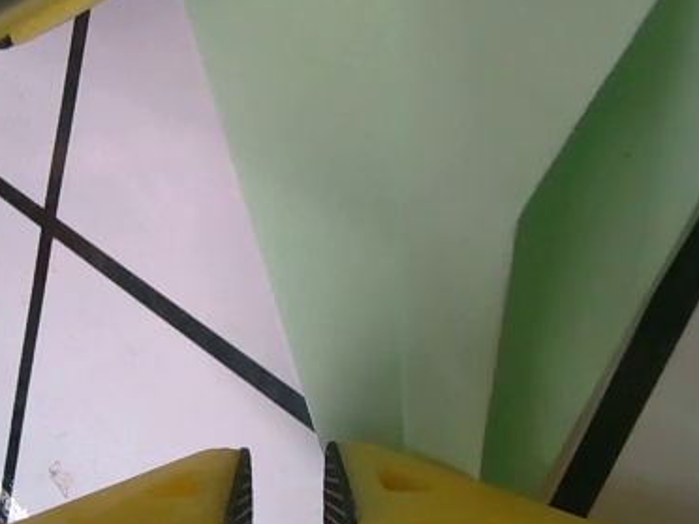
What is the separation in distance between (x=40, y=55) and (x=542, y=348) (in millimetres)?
101

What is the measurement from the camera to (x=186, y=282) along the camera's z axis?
0.383ft

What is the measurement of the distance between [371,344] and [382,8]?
0.04 meters

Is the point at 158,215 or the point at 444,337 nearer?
the point at 444,337

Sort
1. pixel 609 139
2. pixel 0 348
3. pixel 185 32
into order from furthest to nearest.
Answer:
pixel 0 348 > pixel 185 32 > pixel 609 139

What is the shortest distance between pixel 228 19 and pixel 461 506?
0.225 ft

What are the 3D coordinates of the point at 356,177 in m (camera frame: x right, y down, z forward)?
(0.001, -0.011, 0.093)

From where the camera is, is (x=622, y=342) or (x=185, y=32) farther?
(x=185, y=32)

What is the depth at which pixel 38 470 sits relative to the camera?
15.1 cm

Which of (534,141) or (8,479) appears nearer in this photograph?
(534,141)

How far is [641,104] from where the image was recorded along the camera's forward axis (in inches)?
2.90

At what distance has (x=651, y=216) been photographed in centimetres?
7.6

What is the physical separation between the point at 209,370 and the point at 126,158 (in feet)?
0.12

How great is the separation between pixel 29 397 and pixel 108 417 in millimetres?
26

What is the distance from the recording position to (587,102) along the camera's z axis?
7.6cm

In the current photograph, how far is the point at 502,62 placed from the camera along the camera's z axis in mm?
79

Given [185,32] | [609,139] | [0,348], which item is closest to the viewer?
[609,139]

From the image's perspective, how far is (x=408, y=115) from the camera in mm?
87

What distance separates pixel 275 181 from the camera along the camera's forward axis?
10.1cm

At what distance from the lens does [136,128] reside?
11.8cm

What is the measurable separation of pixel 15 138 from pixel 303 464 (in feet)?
0.27

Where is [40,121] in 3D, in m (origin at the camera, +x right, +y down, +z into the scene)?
(-0.057, -0.026, 0.132)

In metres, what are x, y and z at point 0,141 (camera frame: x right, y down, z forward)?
(-0.069, -0.024, 0.140)
